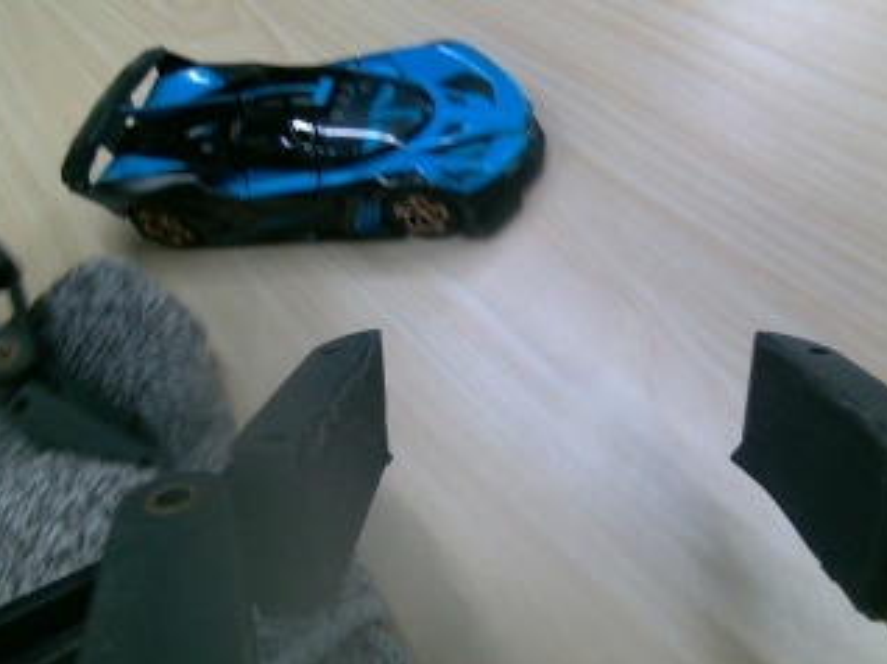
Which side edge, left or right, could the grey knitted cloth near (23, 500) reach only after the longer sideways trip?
right
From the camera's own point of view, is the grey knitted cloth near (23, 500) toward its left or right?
left
